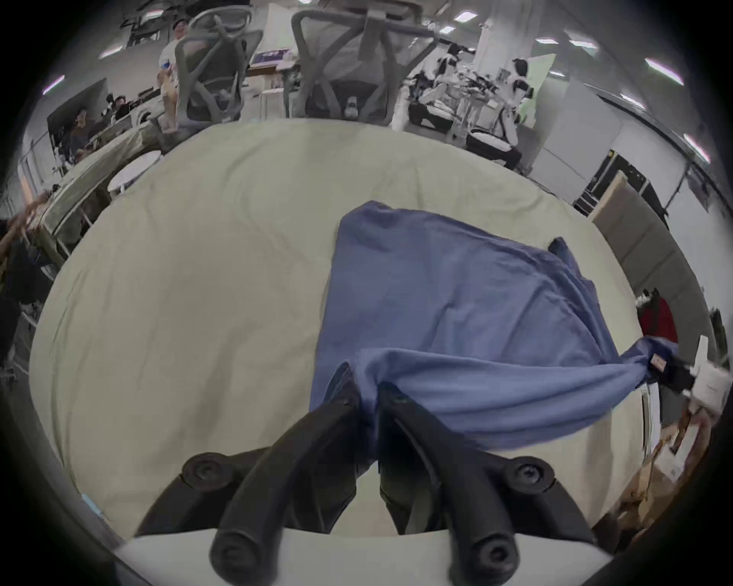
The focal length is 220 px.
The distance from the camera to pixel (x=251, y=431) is 15.0 cm.
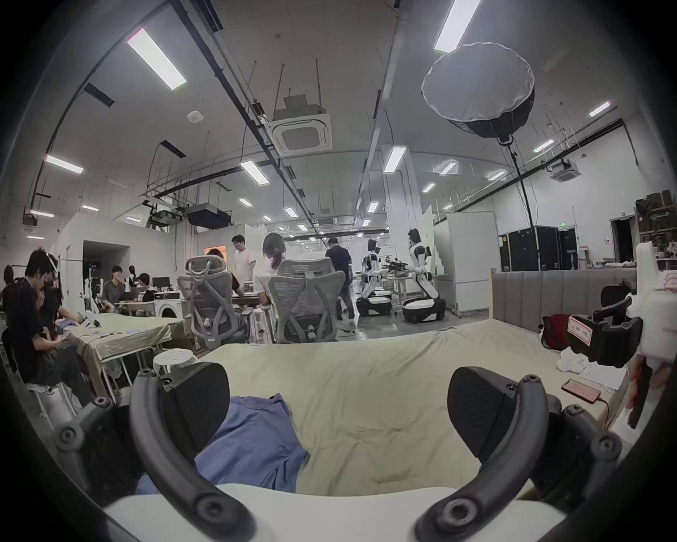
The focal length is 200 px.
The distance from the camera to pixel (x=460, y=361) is 73.7 cm.
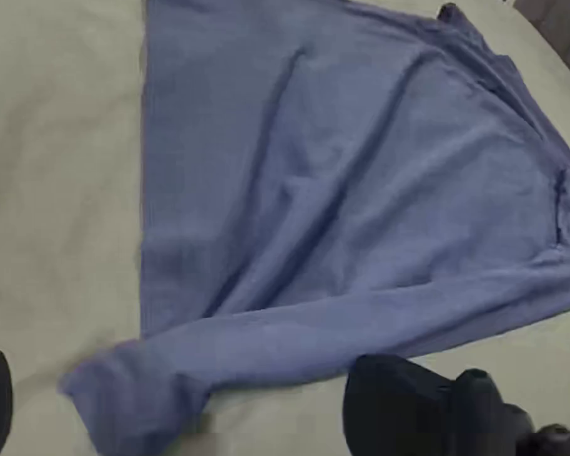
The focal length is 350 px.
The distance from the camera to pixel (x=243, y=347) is 16.4 cm.
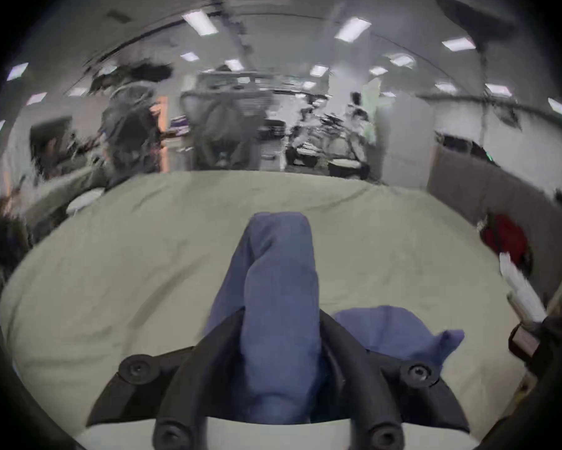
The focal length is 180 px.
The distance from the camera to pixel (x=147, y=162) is 113.7 cm.
